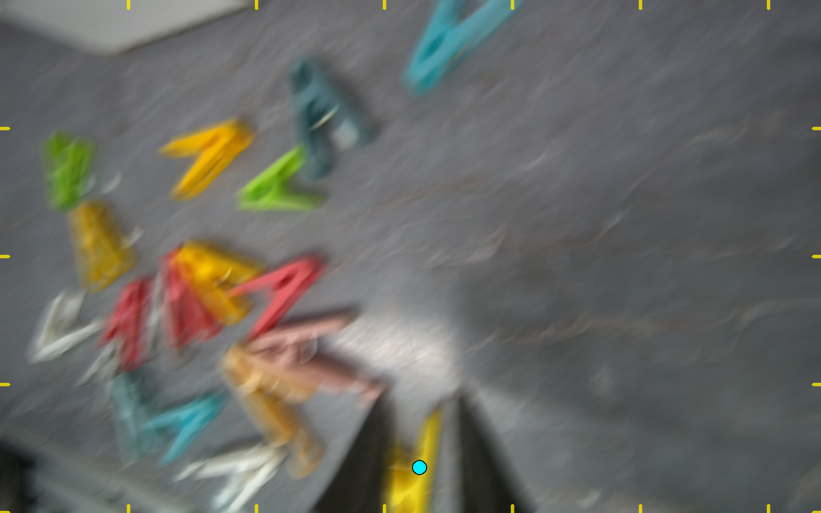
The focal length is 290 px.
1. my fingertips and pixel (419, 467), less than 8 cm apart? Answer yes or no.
yes
